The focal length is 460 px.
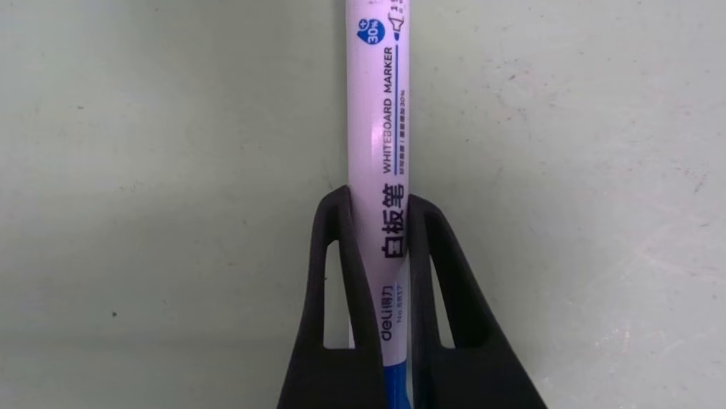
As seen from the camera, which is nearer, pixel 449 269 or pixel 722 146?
pixel 449 269

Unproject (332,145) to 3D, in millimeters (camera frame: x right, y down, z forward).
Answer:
(-9, -17, 133)

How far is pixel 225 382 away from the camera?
137 mm

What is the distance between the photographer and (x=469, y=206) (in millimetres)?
130

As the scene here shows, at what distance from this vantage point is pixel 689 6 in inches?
4.92

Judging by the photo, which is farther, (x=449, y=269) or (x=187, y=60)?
(x=187, y=60)

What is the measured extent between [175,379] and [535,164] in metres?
0.12

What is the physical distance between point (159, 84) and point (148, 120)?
11 millimetres

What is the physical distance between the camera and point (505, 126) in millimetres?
129

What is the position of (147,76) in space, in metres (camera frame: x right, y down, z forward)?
(-0.065, -0.038, 0.137)

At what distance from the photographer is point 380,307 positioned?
0.396ft

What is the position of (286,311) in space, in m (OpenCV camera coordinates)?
(-0.023, 0.032, 0.135)

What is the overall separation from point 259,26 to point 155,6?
0.108 feet

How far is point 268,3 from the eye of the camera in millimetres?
134

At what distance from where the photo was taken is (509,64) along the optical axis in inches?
5.07

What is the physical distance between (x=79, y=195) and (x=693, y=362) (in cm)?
18.4

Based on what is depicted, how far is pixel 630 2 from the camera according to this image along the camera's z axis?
0.13 metres

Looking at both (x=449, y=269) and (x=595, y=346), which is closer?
(x=449, y=269)

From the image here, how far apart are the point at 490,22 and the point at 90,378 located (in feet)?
0.53

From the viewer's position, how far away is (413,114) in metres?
0.13
